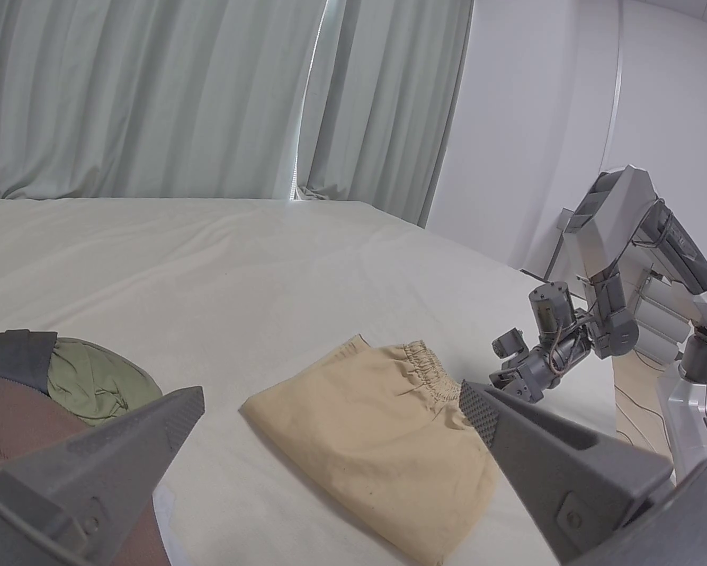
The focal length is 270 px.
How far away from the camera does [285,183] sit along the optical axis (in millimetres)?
1329

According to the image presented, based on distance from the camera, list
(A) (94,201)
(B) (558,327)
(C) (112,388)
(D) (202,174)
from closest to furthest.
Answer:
(C) (112,388) → (B) (558,327) → (A) (94,201) → (D) (202,174)

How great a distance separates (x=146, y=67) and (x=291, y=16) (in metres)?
0.678

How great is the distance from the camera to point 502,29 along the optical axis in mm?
1467

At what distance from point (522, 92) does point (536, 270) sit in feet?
4.976

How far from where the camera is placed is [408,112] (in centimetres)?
162.6

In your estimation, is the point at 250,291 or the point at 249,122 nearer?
the point at 250,291

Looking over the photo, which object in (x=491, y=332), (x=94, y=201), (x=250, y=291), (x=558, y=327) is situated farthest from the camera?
(x=94, y=201)

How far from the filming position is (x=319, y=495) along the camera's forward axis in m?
0.227

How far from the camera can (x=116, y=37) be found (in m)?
0.500

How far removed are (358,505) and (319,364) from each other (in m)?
0.195

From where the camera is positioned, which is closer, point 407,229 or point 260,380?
point 260,380

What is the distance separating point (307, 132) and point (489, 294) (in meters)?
1.132

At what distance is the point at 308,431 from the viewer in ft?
0.842

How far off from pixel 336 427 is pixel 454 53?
8.118ft

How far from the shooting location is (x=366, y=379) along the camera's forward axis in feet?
1.109

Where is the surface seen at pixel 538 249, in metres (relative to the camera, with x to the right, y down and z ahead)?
(1.694, -0.269, 2.256)

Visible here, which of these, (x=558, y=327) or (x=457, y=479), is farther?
(x=558, y=327)

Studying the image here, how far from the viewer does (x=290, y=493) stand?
221 mm

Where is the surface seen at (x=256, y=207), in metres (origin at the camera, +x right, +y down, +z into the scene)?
(-0.408, -0.315, 1.079)

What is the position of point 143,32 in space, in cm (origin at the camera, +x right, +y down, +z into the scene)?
(-74.5, -89.1, 56.2)

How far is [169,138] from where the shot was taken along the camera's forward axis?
0.852m

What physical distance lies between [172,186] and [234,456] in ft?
3.697
